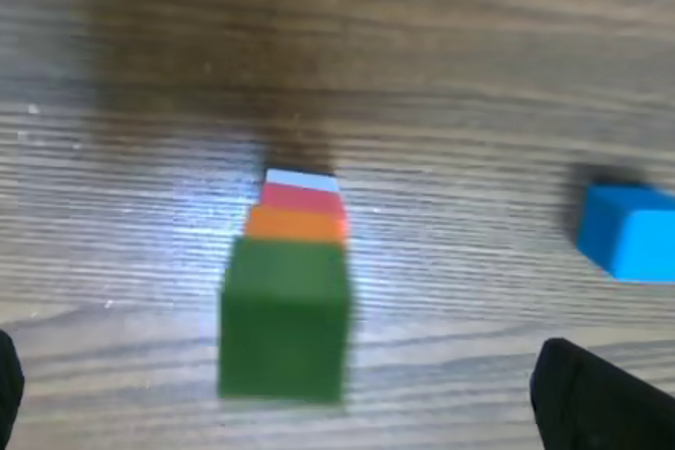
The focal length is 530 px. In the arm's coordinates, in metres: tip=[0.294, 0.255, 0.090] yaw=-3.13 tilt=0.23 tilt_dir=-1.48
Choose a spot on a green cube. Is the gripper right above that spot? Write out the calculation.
Green cube: pixel (280, 318)
Spot straight below the gripper: (277, 345)
Gap right in the image ≈ 0.000 m
Gap up in the image ≈ 0.006 m
Image right, in the arm's axes = (cos(yaw), sin(yaw)) = (cos(-3.13), sin(-3.13)) = (-1.000, -0.012)
Image up, in the arm's axes = (-sin(yaw), cos(yaw)) = (0.012, -1.000)
Move = gap right × image right + gap up × image up = 0.000 × (-1.000, -0.012) + 0.006 × (0.012, -1.000) = (0.000, -0.006) m
New position = tip + move = (0.294, 0.255) + (0.000, -0.006) = (0.294, 0.249) m
Length of the move = √(0.000² + (-0.006)²) = 0.006 m
Lined up (within 0.02 m)? 0.006 < 0.02, so yes
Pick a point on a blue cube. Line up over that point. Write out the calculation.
Blue cube: pixel (641, 232)
Spot straight below the gripper: (277, 345)
Gap right in the image ≈ 0.118 m
Gap up in the image ≈ 0.002 m
Image right, in the arm's axes = (cos(yaw), sin(yaw)) = (cos(-3.13), sin(-3.13)) = (-1.000, -0.012)
Image up, in the arm's axes = (-sin(yaw), cos(yaw)) = (0.012, -1.000)
Move = gap right × image right + gap up × image up = 0.118 × (-1.000, -0.012) + 0.002 × (0.012, -1.000) = (-0.118, -0.003) m
New position = tip + move = (0.294, 0.255) + (-0.118, -0.003) = (0.176, 0.252) m
Length of the move = √((-0.118)² + (-0.003)²) = 0.118 m
Already lined up (within 0.02 m)? 0.118 ≥ 0.02, so no
